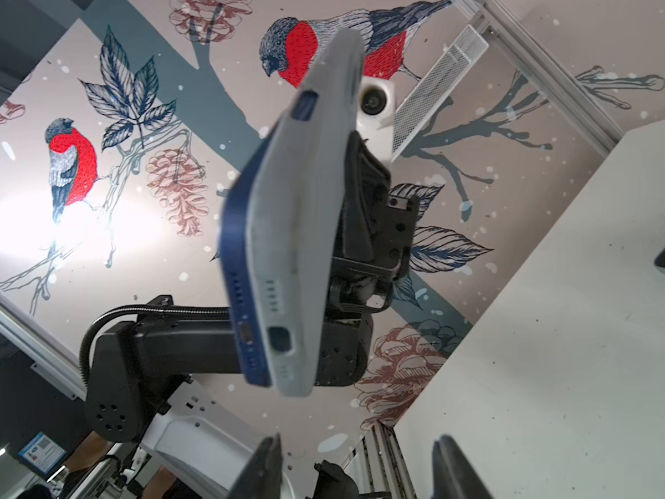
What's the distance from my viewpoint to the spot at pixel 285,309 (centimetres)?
8.7
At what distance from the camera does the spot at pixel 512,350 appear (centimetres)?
55.6
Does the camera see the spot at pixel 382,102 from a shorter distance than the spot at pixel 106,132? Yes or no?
Yes.
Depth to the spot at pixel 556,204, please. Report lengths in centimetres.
75.7
